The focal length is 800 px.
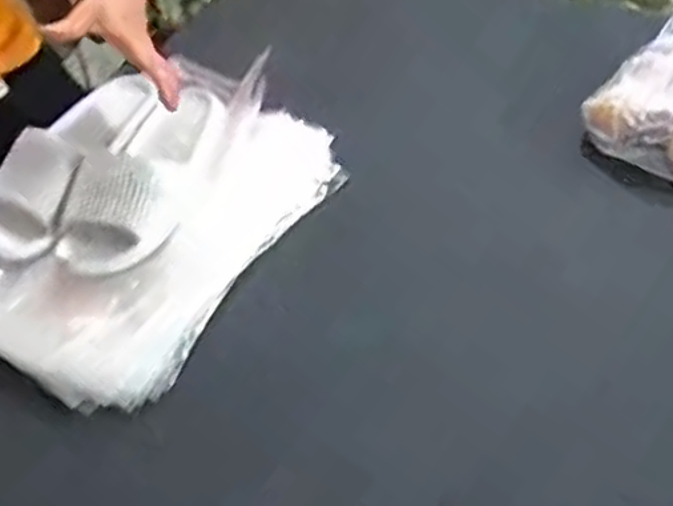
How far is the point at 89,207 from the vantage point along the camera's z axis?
0.920 metres

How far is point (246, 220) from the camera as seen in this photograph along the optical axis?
0.917 m

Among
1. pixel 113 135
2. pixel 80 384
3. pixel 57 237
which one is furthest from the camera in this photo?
pixel 113 135

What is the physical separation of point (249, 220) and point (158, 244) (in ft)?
0.322

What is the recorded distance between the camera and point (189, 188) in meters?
0.933

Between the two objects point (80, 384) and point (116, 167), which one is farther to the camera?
point (116, 167)

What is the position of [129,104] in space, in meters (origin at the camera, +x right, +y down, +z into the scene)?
(-0.243, -0.177, 1.029)

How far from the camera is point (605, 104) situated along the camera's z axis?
86.5cm

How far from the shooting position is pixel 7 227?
37.69 inches

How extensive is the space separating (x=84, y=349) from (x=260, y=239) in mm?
210

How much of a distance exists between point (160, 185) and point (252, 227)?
0.111 m

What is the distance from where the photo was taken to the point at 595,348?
1023mm

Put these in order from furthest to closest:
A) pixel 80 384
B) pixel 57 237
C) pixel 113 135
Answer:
pixel 113 135 > pixel 57 237 > pixel 80 384

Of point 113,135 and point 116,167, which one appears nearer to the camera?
point 116,167

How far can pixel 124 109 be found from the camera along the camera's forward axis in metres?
1.029

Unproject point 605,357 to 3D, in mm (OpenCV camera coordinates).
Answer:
(357, 138, 1012)

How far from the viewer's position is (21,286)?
0.900m

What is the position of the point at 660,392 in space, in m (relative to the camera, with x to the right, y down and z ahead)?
(0.419, 0.180, 0.975)

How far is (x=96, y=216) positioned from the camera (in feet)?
2.996

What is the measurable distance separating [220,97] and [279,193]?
19.0 cm

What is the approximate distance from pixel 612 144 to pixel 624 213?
10.8 cm

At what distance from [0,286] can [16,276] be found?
0.061ft
